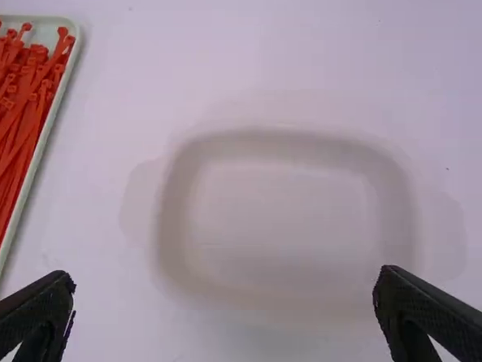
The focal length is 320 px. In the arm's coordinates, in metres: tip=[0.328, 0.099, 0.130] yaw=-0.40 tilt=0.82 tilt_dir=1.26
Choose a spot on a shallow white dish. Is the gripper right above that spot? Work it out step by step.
Shallow white dish: at (287, 216)
Where the gripper would land: (246, 288)
Error right in the picture ≈ 0.035 m
Error up in the picture ≈ 0.056 m
Picture right, in the arm's axes = (cos(yaw), sin(yaw)) = (cos(-0.40), sin(-0.40)) = (0.921, -0.389)
Picture up, in the arm's axes = (-sin(yaw), cos(yaw)) = (0.389, 0.921)
Move = error right × picture right + error up × picture up = 0.035 × (0.921, -0.389) + 0.056 × (0.389, 0.921) = (0.054, 0.038) m
Target = tip + move = (0.328, 0.099) + (0.054, 0.038) = (0.382, 0.137) m
Distance to move = √(0.054² + 0.038²) = 0.066 m
Lined up (within 0.02 m)? 0.066 ≥ 0.02, so no
